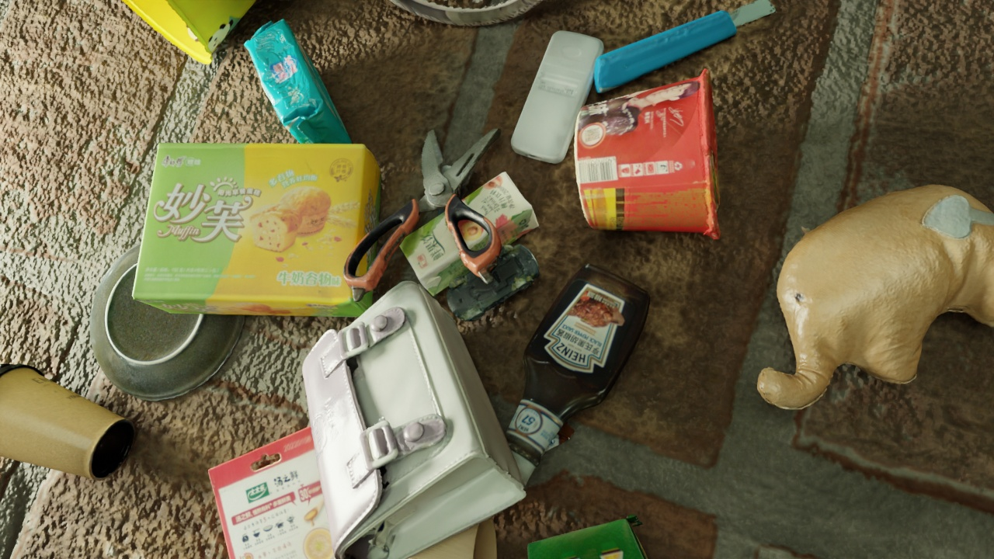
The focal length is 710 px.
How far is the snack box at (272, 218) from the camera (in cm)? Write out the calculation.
Opposite edges: (145, 221), (377, 221)
Physical size ≈ 22.3 cm
Size in the image = 377 − 145 = 232 px
Distance from the camera = focal length × physical size ÷ size in the image = 710 × 22.3 ÷ 232 = 68.2 cm
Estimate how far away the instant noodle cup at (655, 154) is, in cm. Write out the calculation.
Opposite edges: (705, 69), (705, 235)
Physical size ≈ 14.2 cm
Size in the image = 235 − 69 = 166 px
Distance from the camera = focal length × physical size ÷ size in the image = 710 × 14.2 ÷ 166 = 60.7 cm
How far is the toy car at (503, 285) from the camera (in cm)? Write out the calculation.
Opposite edges: (453, 314), (533, 254)
Physical size ≈ 9.2 cm
Size in the image = √((533 − 453)² + (314 − 254)²) = 100 px
Distance from the camera = focal length × physical size ÷ size in the image = 710 × 9.2 ÷ 100 = 65.3 cm
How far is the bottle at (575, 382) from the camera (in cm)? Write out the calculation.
Opposite edges: (636, 285), (522, 480)
Physical size ≈ 19.1 cm
Size in the image = √((636 − 522)² + (480 − 285)²) = 226 px
Distance from the camera = focal length × physical size ÷ size in the image = 710 × 19.1 ÷ 226 = 60.0 cm
